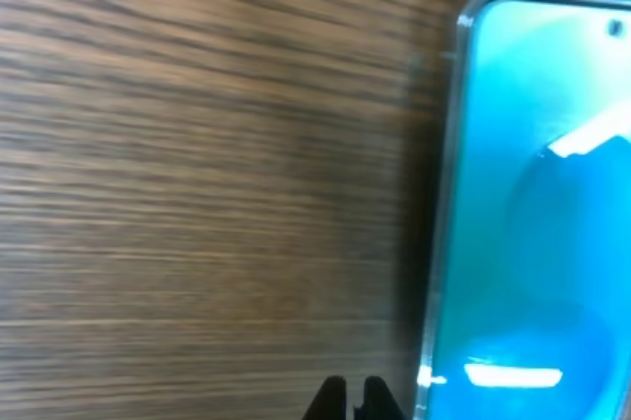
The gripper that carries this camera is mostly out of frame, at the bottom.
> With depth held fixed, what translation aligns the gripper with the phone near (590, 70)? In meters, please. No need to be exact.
right 0.05 and up 0.06
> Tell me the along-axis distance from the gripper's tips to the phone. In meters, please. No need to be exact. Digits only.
0.03
